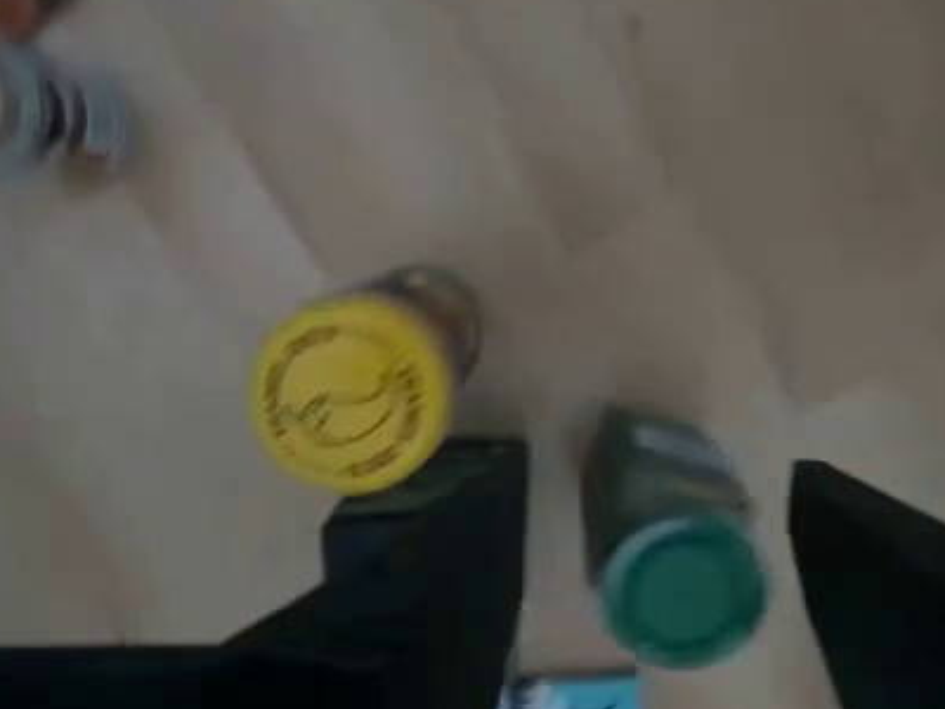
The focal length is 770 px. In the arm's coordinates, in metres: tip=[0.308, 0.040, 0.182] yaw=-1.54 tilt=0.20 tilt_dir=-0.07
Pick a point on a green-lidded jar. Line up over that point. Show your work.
Green-lidded jar: pixel (676, 568)
Where the gripper would land: (603, 329)
Error right in the image: about 0.014 m
Error up in the image: about -0.049 m
Image right, in the arm's axes = (cos(yaw), sin(yaw)) = (cos(-1.54), sin(-1.54)) = (0.031, -1.000)
Image up, in the arm's axes = (-sin(yaw), cos(yaw)) = (1.000, 0.031)
Move = error right * image right + error up * image up = 0.014 * (0.031, -1.000) + (-0.049) * (1.000, 0.031) = (-0.049, -0.016) m
New position = tip + move = (0.308, 0.040) + (-0.049, -0.016) = (0.259, 0.024) m
Length of the move = sqrt((-0.049)^2 + (-0.016)^2) = 0.052 m
Already lined up (within 0.02 m)? 0.052 >= 0.02, so no
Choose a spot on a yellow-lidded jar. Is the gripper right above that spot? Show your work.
Yellow-lidded jar: pixel (367, 362)
Where the gripper would land: (603, 329)
Error right in the image: about -0.062 m
Error up in the image: about 0.005 m (measured in the arm's xy plane; from this camera angle, the point appears below the landing spot)
Image right, in the arm's axes = (cos(yaw), sin(yaw)) = (cos(-1.54), sin(-1.54)) = (0.031, -1.000)
Image up, in the arm's axes = (-sin(yaw), cos(yaw)) = (1.000, 0.031)
Move = error right * image right + error up * image up = -0.062 * (0.031, -1.000) + 0.005 * (1.000, 0.031) = (0.003, 0.062) m
New position = tip + move = (0.308, 0.040) + (0.003, 0.062) = (0.311, 0.102) m
Length of the move = sqrt(0.003^2 + 0.062^2) = 0.062 m
Lined up (within 0.02 m)? 0.062 >= 0.02, so no
